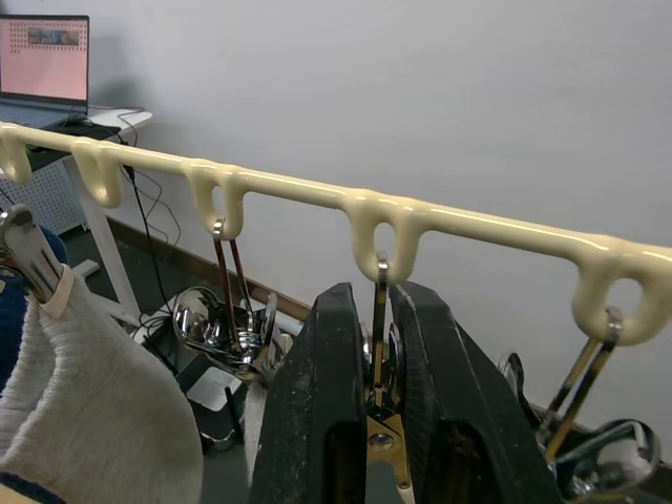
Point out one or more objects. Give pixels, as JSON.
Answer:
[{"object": "metal clip", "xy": [379, 368]}]

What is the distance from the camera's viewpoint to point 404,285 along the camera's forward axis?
9.2 cm

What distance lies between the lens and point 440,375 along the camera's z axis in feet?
0.213

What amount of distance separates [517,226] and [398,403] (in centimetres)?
4.5

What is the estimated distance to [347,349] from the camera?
0.070 metres

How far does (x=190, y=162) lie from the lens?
0.368ft

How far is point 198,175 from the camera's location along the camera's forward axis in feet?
0.366

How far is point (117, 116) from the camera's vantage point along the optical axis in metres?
0.987

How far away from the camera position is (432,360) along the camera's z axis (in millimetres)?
68

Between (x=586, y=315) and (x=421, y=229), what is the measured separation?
40mm

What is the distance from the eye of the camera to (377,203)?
94 millimetres

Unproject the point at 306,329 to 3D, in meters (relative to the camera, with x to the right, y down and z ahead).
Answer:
(-0.006, 0.015, 0.077)

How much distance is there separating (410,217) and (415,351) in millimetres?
31

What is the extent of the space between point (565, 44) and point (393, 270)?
2.251ft

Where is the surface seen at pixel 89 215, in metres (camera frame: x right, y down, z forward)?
(-0.599, -0.077, 0.974)
